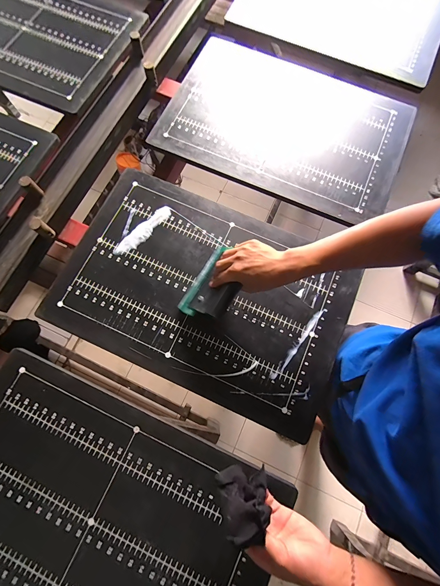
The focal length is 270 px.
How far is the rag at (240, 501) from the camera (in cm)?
37.7
